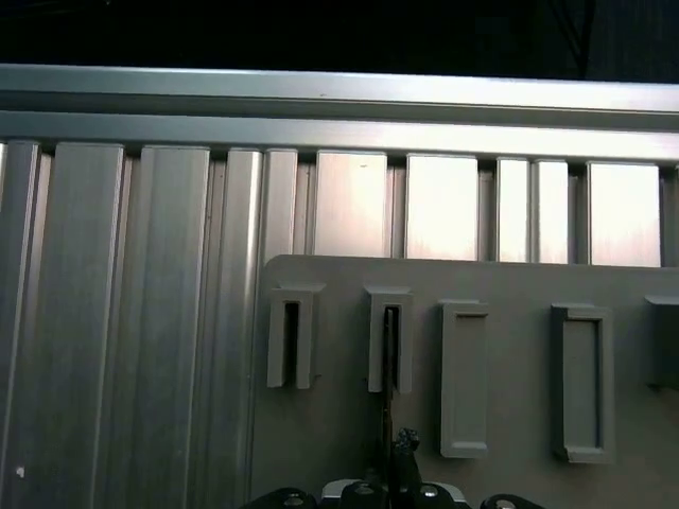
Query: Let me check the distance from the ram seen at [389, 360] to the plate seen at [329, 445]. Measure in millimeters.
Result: 47 mm
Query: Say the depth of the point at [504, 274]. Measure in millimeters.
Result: 174 mm
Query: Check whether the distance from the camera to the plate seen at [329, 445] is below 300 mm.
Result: yes
